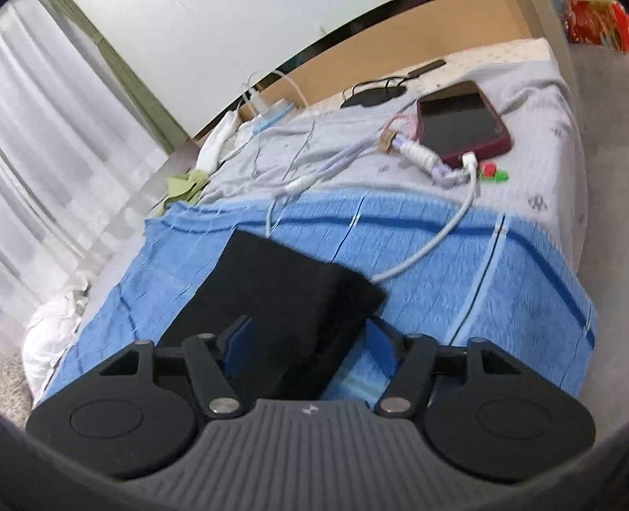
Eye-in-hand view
Input: How far does the spot at (378, 131) lie from the point of view of this shot in cm? Number only.
Output: 32.5
Input: what is distance of the phone located at (464, 117) to the camera
Answer in cm. Number only.
Output: 23.4
